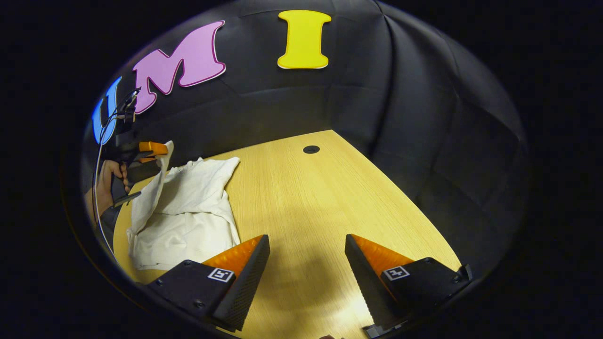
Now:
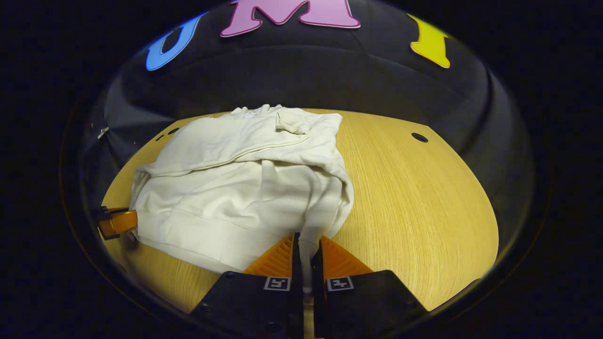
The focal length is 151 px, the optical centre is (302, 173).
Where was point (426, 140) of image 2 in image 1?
[317, 150]
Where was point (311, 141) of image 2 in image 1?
[206, 193]
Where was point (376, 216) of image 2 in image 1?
[244, 234]
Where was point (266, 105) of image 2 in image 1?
[190, 162]
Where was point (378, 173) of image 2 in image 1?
[252, 202]
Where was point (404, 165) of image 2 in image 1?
[278, 187]
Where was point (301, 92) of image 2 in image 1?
[208, 145]
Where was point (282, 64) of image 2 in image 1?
[186, 128]
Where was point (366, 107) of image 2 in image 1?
[262, 138]
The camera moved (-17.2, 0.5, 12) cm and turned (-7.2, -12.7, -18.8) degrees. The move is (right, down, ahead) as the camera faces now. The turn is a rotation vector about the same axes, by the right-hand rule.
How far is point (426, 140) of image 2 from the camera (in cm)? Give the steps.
In image 1: (317, 150)
Lens distortion: too large to triangulate
Depth ≈ 32.4 cm
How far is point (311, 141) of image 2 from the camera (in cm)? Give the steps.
In image 1: (206, 193)
Lens distortion: too large to triangulate
Depth ≈ 25.6 cm
